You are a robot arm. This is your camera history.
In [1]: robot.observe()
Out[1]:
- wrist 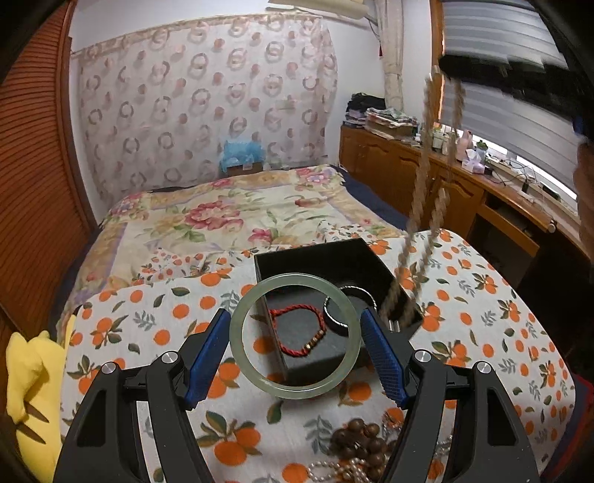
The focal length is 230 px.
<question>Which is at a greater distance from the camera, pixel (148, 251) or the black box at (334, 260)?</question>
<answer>pixel (148, 251)</answer>
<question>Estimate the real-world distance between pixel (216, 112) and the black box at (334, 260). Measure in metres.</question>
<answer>about 1.871 m</answer>
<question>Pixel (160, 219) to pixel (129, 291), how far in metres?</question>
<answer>about 0.864 m</answer>
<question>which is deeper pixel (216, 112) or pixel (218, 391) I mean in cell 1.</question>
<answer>pixel (216, 112)</answer>
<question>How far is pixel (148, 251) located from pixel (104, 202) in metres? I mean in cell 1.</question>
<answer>about 1.485 m</answer>
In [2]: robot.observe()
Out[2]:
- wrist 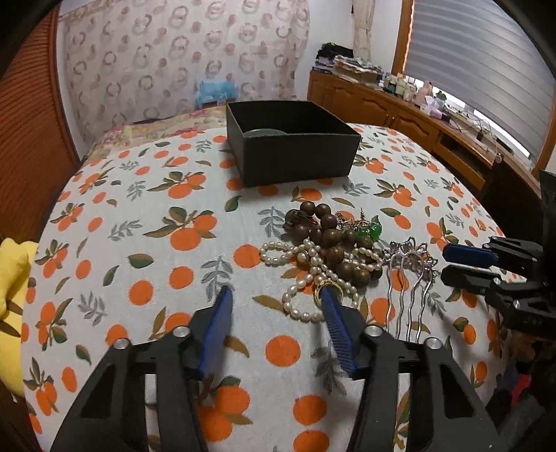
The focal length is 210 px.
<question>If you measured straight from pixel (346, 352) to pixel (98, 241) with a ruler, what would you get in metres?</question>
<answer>about 0.220 m</answer>
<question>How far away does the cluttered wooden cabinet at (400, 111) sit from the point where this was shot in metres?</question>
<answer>about 1.101 m</answer>
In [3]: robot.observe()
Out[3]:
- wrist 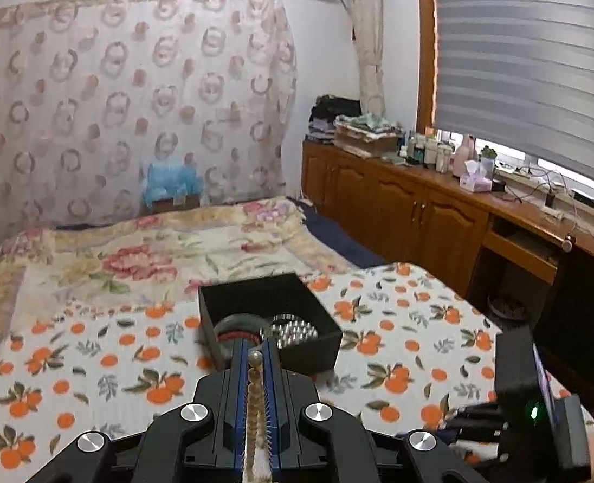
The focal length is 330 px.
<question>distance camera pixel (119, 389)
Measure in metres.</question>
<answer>about 0.288 m</answer>
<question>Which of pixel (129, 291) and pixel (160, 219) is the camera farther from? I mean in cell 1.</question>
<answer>pixel (160, 219)</answer>
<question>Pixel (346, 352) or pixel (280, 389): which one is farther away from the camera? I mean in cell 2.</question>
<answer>pixel (280, 389)</answer>
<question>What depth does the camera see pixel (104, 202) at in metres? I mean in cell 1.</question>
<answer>about 1.505 m</answer>
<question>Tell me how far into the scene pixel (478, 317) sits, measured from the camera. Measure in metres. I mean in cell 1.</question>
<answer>about 0.233 m</answer>
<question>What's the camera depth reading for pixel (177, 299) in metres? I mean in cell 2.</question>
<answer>about 0.132 m</answer>
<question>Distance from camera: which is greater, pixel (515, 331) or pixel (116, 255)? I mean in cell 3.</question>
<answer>pixel (116, 255)</answer>
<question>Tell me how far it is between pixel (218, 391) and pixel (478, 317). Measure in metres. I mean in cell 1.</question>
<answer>about 0.331 m</answer>
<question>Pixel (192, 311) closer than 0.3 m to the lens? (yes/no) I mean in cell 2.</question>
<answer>yes</answer>
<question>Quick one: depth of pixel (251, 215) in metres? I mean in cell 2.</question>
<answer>about 0.188 m</answer>
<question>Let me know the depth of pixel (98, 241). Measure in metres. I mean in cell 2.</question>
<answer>about 0.153 m</answer>
